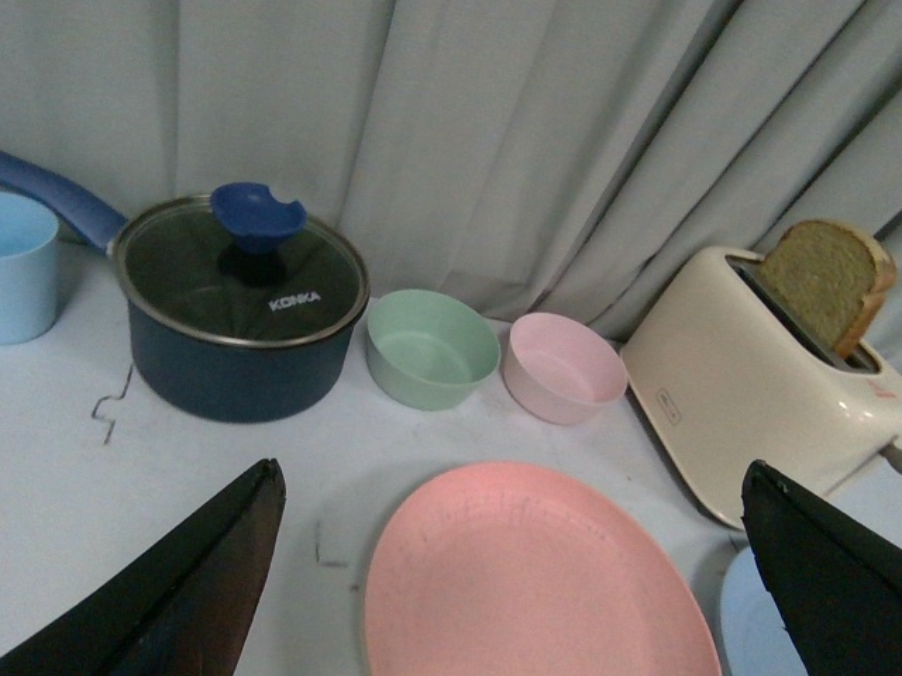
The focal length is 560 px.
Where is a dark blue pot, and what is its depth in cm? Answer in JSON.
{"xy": [233, 366], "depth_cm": 35.2}
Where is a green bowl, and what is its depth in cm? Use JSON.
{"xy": [430, 348], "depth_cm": 52.7}
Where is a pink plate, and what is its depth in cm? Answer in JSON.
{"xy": [543, 578], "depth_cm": 38.2}
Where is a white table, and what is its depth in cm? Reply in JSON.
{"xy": [85, 493], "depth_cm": 33.1}
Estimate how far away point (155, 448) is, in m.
0.369
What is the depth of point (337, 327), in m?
0.379
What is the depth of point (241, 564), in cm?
8.4
